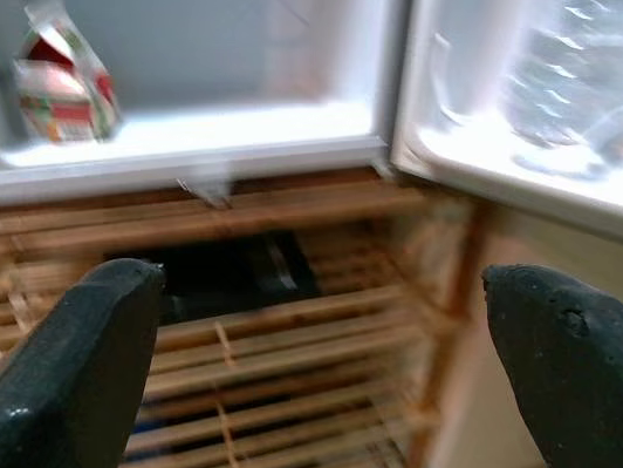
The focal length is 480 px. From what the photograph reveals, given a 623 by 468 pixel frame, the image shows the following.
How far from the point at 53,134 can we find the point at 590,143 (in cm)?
42.4

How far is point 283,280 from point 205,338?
11.7cm

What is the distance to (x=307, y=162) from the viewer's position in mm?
473

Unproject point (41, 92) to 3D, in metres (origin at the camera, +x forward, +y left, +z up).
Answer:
(0.406, 0.240, 0.126)

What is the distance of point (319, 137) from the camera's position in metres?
0.468

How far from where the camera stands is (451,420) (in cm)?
71.1

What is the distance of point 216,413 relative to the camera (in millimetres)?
665

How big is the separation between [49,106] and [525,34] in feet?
1.266

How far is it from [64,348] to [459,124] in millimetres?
317

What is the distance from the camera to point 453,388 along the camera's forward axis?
0.673 meters

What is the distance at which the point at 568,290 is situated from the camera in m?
0.079

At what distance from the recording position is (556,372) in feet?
0.257

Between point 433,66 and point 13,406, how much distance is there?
0.343m

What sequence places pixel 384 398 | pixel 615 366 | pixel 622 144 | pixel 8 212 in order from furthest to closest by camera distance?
pixel 384 398 > pixel 8 212 > pixel 622 144 > pixel 615 366

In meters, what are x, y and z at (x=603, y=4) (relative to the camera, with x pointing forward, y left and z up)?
(0.261, -0.158, 0.124)

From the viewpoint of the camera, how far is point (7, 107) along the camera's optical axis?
0.423m

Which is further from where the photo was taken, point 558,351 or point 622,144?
point 622,144

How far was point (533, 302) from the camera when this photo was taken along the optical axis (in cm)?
8.4

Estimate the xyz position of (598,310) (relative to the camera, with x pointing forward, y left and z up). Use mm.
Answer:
(73, -43, -11)

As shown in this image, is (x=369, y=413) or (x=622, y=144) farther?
(x=369, y=413)

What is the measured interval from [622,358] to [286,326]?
0.516 meters

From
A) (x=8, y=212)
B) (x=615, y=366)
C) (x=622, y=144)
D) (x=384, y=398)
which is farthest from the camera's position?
(x=384, y=398)
